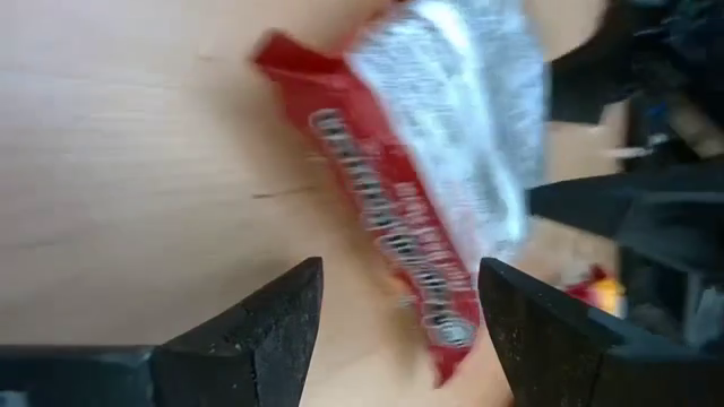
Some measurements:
**please estimate depth for pixel <50, 223>
Answer in a sentence.**
It's about 0.071m away.

**How far apart are pixel <615, 182> and pixel <11, 200> in real space, point to point? Answer in a sentence.**
It's about 0.173m.

**What's the depth of pixel <11, 200> in this frame? Tell me briefly.**
Roughly 0.067m.

**If I'm looking through this camera, how far away is pixel <279, 139>? Tell me briefly.**
Roughly 0.106m.

**Please report the distance between the lens and pixel <361, 170>. Tell me briefly.**
Roughly 0.102m from the viewpoint.

**quick check: pixel <615, 182> or pixel <204, 137> closer to cam? Tell me briefly.**
Looks like pixel <204, 137>.

**How far does pixel <445, 353> lie from the point of view of this shot? Answer in a sentence.**
It's 0.139m away.

